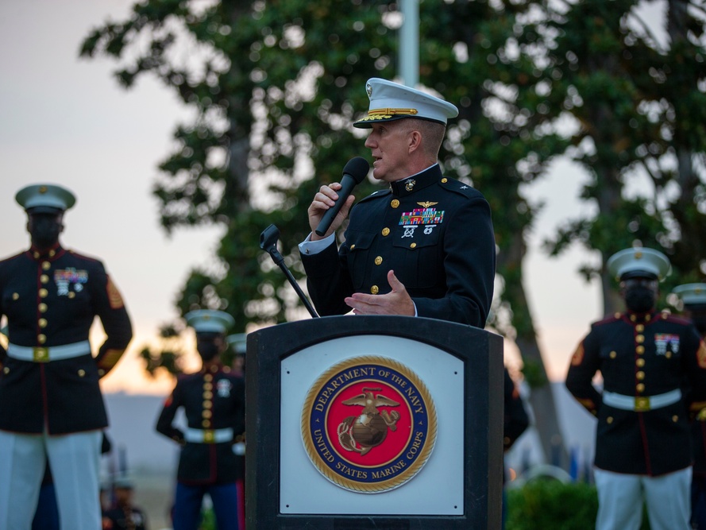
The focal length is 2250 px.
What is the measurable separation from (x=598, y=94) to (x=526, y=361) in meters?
3.86

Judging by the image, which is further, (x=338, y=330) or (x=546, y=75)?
(x=546, y=75)

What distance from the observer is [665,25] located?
27729 millimetres

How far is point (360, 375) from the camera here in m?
5.65

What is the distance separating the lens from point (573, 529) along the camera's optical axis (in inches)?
925

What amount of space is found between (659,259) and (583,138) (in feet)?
42.3

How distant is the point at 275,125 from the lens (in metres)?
28.1

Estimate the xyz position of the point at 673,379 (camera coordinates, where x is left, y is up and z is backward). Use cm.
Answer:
(-205, -73, -1433)

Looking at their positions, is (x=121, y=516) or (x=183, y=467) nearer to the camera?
(x=183, y=467)

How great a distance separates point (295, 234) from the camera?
27.0m

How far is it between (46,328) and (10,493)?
104cm

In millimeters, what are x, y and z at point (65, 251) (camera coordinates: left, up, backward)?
(1655, 78, -12947)

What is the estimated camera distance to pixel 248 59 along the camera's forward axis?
28601 millimetres

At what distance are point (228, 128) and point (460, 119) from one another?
415 centimetres

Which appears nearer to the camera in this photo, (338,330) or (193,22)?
(338,330)

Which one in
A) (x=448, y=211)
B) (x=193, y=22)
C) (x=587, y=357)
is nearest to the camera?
(x=448, y=211)

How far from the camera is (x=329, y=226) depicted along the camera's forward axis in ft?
23.6

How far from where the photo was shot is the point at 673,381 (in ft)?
47.0

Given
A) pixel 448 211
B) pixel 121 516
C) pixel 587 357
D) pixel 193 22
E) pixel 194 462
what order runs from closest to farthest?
1. pixel 448 211
2. pixel 587 357
3. pixel 194 462
4. pixel 121 516
5. pixel 193 22

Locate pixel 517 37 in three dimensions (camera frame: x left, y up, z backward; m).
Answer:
(-1.97, 2.72, -26.91)

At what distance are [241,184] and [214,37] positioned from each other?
271 centimetres

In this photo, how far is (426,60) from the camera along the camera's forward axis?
2556 centimetres

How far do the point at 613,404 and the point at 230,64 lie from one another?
1534cm
